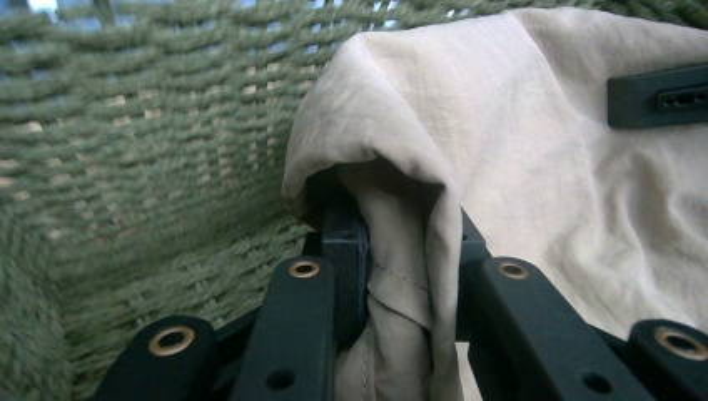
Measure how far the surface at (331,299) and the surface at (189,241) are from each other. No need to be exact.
14 cm
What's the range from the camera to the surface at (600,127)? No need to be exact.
18 cm
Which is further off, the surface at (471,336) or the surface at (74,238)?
The surface at (74,238)
